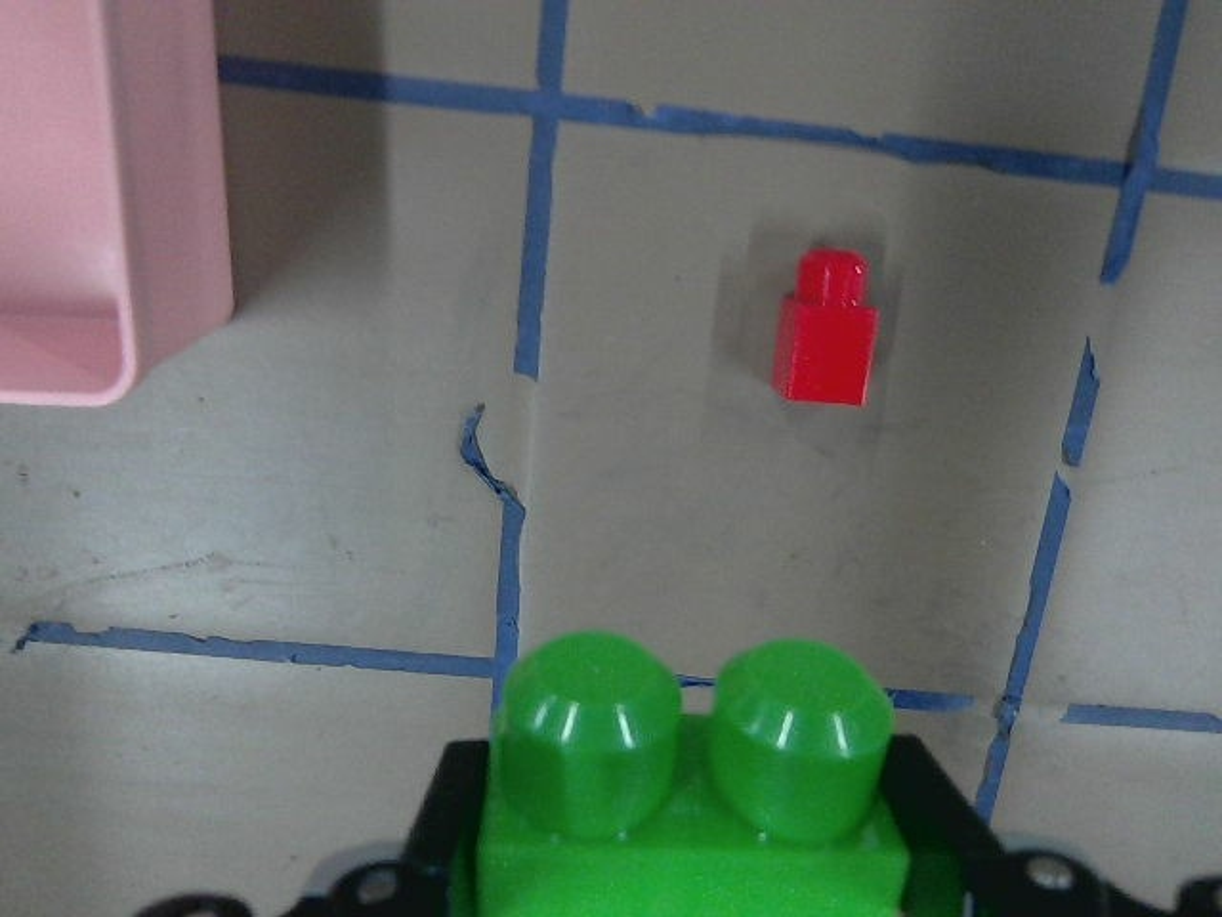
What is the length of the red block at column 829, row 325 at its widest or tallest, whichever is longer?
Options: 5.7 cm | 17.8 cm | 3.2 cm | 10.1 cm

5.7 cm

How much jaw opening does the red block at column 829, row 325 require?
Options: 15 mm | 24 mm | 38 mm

38 mm

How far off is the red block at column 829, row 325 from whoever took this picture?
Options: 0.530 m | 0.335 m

0.335 m

